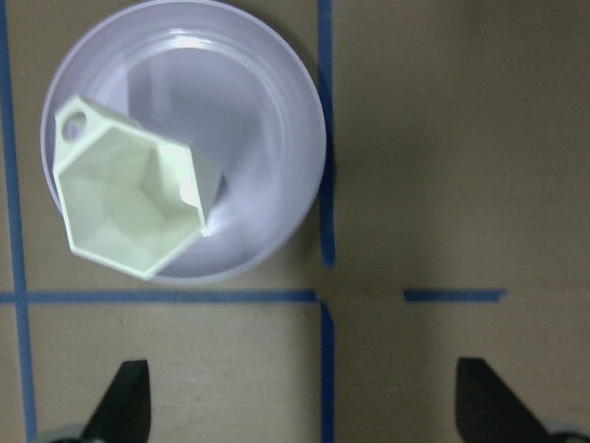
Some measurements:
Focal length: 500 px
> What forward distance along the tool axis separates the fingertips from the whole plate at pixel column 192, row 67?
Ignoring sideways offset, the whole plate is ahead of the fingertips along the approach axis by 21.1 cm.
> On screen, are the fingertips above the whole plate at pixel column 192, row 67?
No.
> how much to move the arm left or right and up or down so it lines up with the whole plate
To point right at the whole plate, I need to shift 6.5 cm left and 12.1 cm up.
